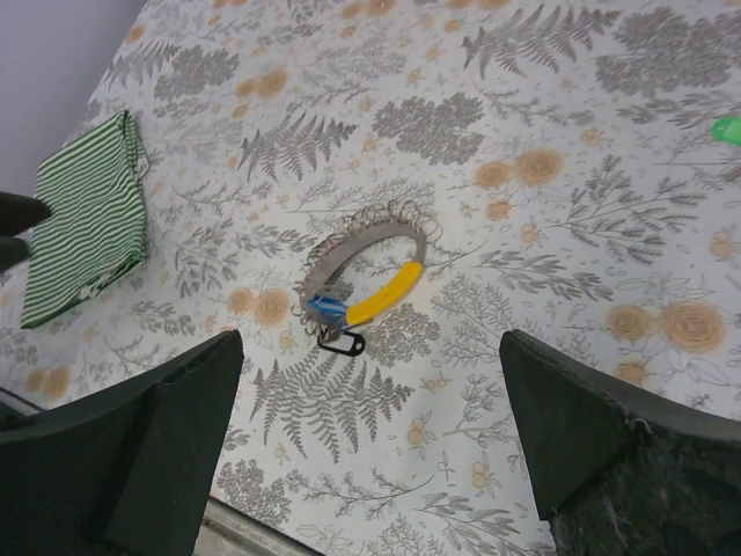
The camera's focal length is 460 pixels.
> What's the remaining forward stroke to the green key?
25.2 centimetres
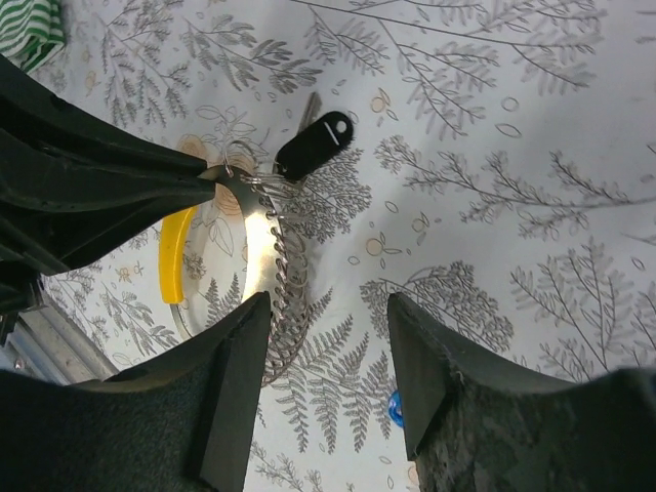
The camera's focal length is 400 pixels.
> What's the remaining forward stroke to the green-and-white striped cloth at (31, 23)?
23.1 centimetres
